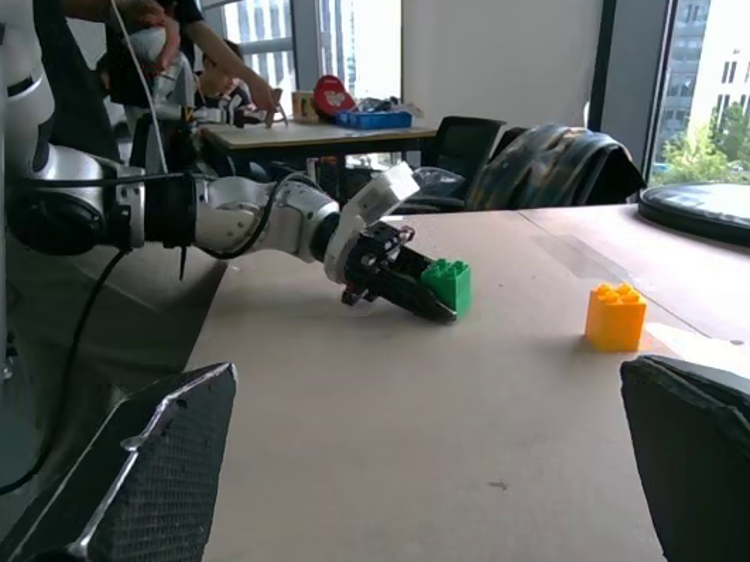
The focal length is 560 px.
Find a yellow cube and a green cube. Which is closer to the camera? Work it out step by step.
Yellow cube: at (615, 317), depth: about 38.8 cm
Green cube: at (445, 277), depth: about 45.5 cm
Comparison: 38.8 < 45.5
Closer: yellow cube
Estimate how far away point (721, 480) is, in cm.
7.1
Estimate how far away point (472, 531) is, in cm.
24.9
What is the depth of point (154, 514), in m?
0.068
